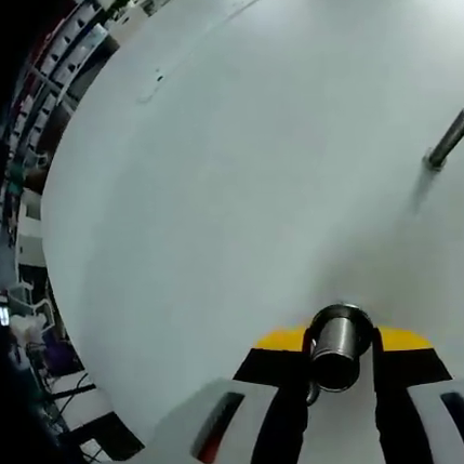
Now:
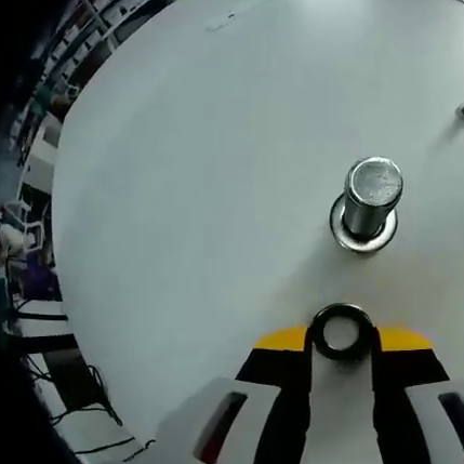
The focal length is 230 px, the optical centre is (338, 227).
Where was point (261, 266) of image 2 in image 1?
hidden
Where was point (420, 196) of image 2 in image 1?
[393, 284]
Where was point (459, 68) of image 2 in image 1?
[419, 90]
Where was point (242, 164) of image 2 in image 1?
[217, 283]
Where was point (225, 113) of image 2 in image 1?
[182, 222]
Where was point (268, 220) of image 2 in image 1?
[259, 334]
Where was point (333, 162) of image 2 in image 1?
[300, 269]
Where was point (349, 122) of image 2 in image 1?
[306, 216]
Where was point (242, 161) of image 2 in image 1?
[216, 280]
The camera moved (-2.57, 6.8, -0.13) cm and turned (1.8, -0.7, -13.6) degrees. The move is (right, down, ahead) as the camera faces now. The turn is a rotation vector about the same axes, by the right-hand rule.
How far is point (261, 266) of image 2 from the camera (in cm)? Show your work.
Match in image 1: hidden, so can't triangulate
Estimated depth: about 13.4 cm
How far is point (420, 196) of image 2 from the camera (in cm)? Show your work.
Match in image 1: (393, 284)
Lens distortion: small
With the camera's turn undone = (393, 284) rotated by (-1.8, 0.7, 13.6) degrees = (380, 304)
Disparity in y = 304 - 196 = 108 px
Pixels from centre = 304 - 227 = 77 px
Depth = (focal length * move down - pixels from centre * move ahead) / disparity = (230 * 6.8 - 77 * (-0.13)) / 108 = (1564 - (-10.01)) / 108 = 1574.01 / 108 = 14.6 cm
